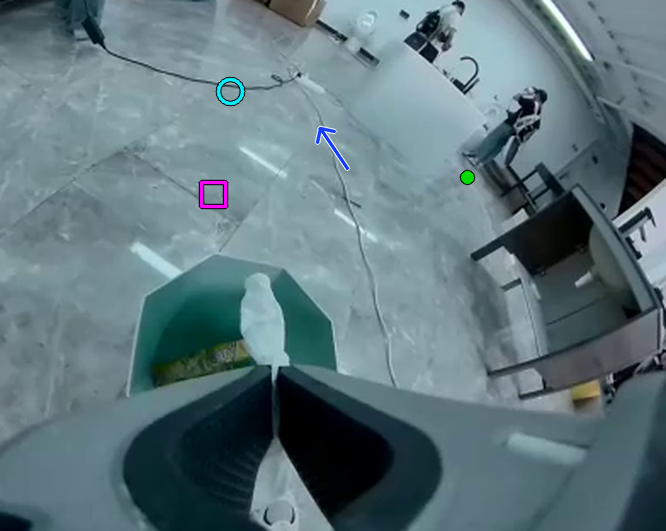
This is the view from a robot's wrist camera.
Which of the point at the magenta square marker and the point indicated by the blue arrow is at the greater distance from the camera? point indicated by the blue arrow
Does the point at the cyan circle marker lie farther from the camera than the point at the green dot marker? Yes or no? no
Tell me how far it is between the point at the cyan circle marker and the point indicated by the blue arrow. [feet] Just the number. 1.6
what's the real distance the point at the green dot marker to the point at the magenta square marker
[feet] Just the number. 10.4
